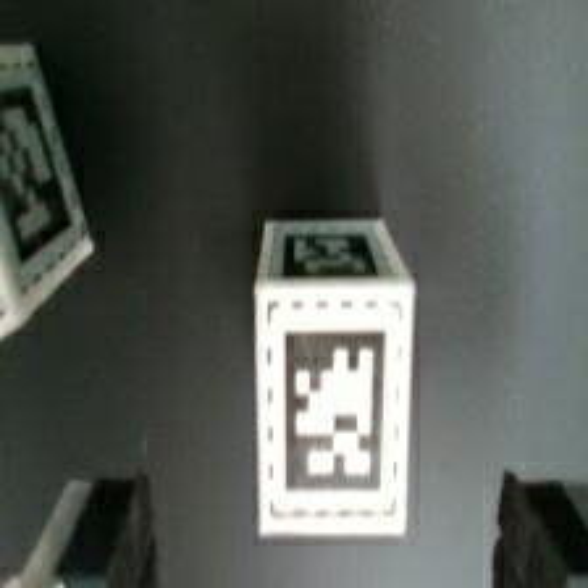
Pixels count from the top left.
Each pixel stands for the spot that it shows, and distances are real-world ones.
### Between point 507,90 and point 324,476, how far is it? No need to be exact.
Roughly 3 inches.

### What's the z-distance of point 507,90 from the camera? No need to be exact.
Roughly 4 inches.

### which of point 108,329 and point 324,476 does the camera see from farther away
Point 108,329.

### Estimate depth: point 560,261. No need to be exact.
Roughly 4 inches.

### Straight-line distance, point 234,276 to point 560,261? No need to be exact.
Roughly 3 inches.

### Is point 234,276 less than 8 inches from the camera? True or false?
True.

### Is distance camera to point 82,421 smaller than 6.5 inches? True or false?
True.

